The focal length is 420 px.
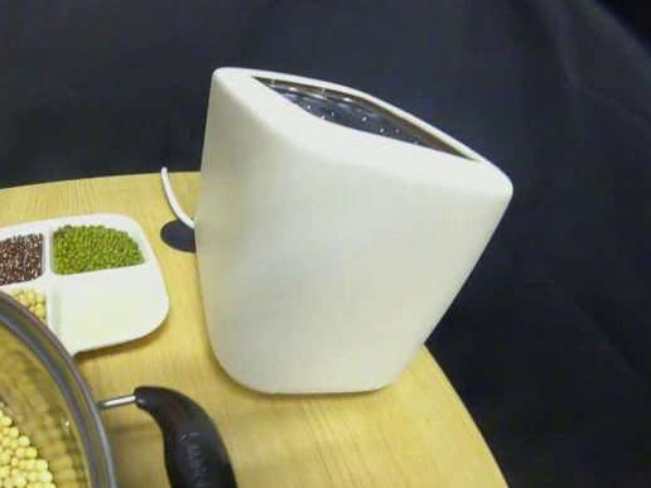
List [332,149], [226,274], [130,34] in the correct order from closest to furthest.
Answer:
[332,149] → [226,274] → [130,34]

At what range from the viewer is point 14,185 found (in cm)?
35.4

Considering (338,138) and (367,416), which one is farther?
(367,416)

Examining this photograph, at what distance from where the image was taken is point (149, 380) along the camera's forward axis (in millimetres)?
183

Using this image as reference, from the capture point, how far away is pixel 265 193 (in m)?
0.148

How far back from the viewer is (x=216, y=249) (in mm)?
210

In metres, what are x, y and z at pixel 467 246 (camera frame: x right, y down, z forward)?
(0.062, -0.002, 0.169)

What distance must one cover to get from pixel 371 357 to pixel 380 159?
0.109 meters

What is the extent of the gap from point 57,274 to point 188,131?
10.48 inches

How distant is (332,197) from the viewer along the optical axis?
0.139 metres

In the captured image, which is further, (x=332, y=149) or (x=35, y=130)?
(x=35, y=130)

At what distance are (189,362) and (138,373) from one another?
0.030 metres

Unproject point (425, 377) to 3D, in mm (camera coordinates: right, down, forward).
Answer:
(73, 93, 254)

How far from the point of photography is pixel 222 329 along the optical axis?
18.7cm

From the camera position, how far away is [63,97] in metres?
0.334

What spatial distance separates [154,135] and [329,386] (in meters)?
0.356

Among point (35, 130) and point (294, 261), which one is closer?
point (294, 261)

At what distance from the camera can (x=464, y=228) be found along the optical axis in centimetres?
16.2

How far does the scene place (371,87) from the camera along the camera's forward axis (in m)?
0.498

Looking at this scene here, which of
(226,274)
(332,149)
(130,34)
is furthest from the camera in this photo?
(130,34)

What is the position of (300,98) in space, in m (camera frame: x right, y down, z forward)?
(-0.007, -0.108, 0.255)

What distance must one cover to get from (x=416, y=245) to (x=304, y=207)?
0.049 meters

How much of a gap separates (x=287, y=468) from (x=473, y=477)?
122 millimetres
